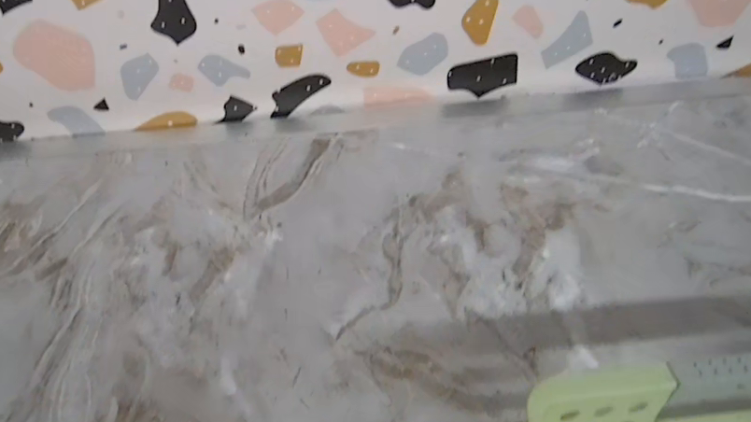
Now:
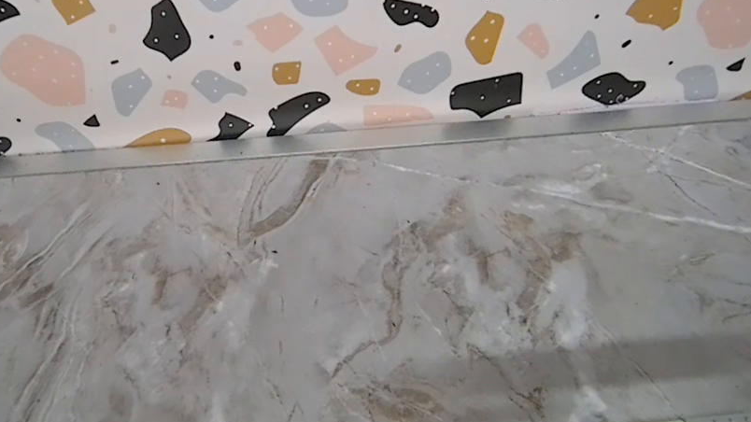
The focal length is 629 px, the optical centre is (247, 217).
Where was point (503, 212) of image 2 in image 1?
[499, 185]
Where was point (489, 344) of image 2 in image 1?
[486, 307]
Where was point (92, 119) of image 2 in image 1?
[102, 103]
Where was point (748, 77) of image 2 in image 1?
[737, 54]
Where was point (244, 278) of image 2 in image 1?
[250, 250]
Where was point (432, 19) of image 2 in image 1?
[428, 1]
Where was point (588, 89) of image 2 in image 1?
[582, 68]
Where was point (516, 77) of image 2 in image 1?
[511, 58]
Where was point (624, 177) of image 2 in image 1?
[616, 151]
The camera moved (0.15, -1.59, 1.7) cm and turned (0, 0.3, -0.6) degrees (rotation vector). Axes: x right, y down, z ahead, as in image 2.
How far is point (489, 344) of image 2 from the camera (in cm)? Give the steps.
Same point in image 1: (486, 307)
Lens distortion: small, but non-square pixels can throw off triangulation
Depth by eye ~ 36.2 cm
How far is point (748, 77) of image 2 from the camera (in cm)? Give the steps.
Same point in image 1: (737, 54)
Lens distortion: small, but non-square pixels can throw off triangulation
Depth by eye ~ 49.0 cm
